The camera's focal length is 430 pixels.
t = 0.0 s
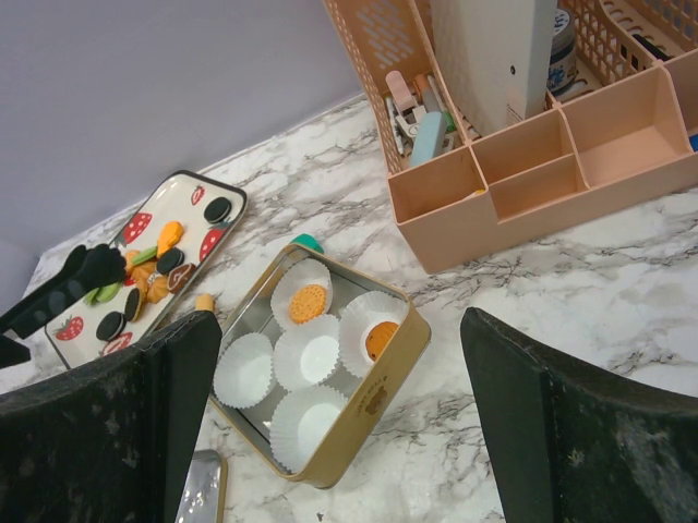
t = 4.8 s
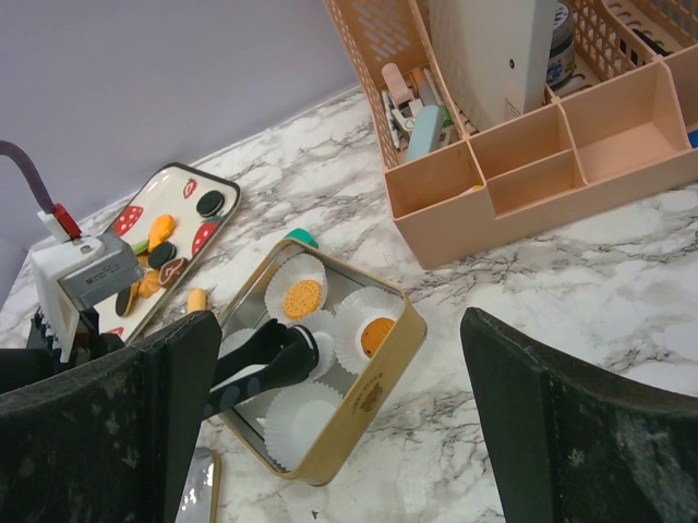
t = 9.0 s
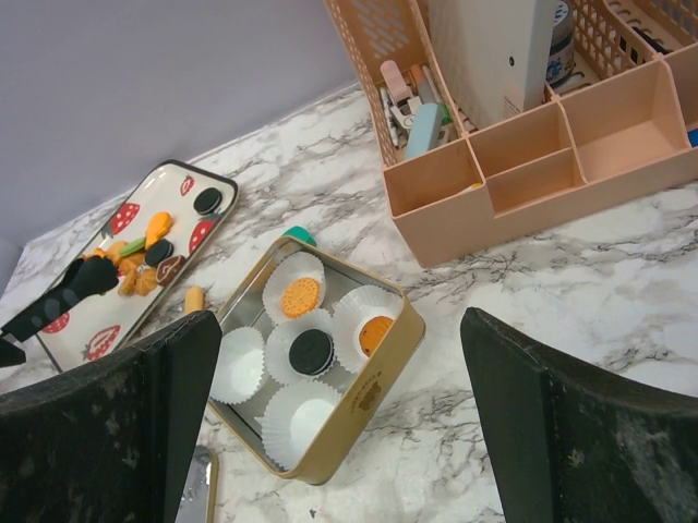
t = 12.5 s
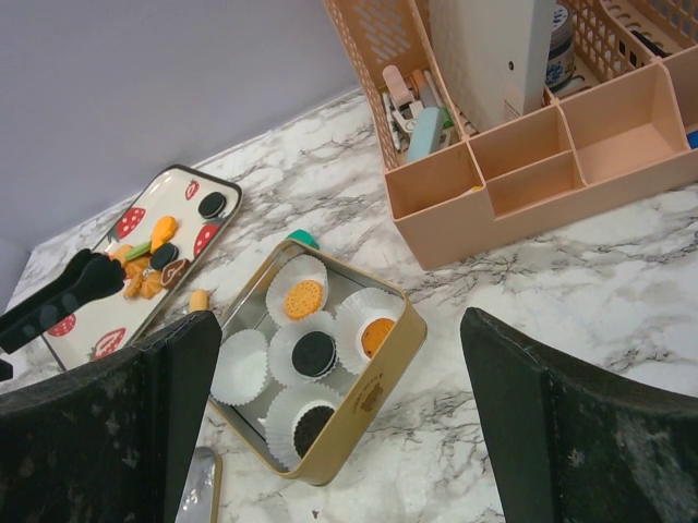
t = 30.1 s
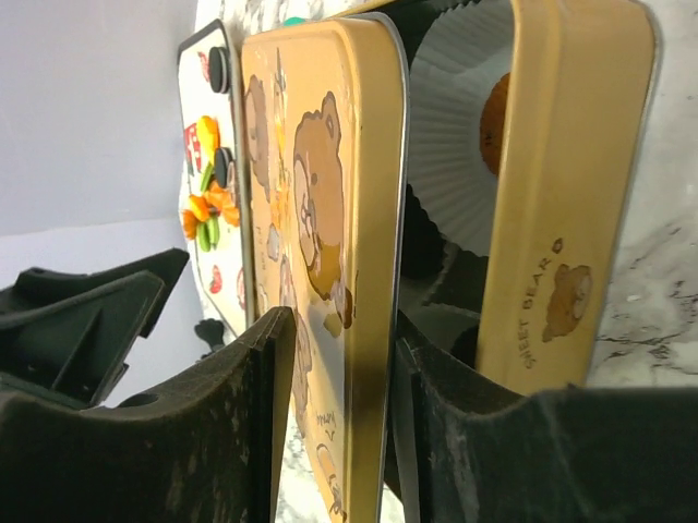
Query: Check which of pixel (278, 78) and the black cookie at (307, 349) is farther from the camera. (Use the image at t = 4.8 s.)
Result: Pixel (278, 78)
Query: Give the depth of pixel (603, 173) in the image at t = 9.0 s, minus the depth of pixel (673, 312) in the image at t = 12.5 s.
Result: 5.8 centimetres
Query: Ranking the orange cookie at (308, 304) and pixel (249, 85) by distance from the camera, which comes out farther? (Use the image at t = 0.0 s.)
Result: Pixel (249, 85)
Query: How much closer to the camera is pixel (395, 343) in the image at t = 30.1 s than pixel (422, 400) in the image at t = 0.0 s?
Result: 26.2 centimetres
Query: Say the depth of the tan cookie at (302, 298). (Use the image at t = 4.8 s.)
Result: 46.3 centimetres
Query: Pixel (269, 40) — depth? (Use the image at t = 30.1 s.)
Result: 16.9 centimetres
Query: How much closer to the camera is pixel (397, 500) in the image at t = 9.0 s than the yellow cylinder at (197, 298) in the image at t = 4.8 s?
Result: 20.5 centimetres
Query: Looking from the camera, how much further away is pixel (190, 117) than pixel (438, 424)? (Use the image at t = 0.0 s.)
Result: 33.7 centimetres
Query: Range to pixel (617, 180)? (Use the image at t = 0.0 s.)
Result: 35.9 centimetres
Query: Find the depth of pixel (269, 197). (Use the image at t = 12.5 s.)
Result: 62.1 centimetres
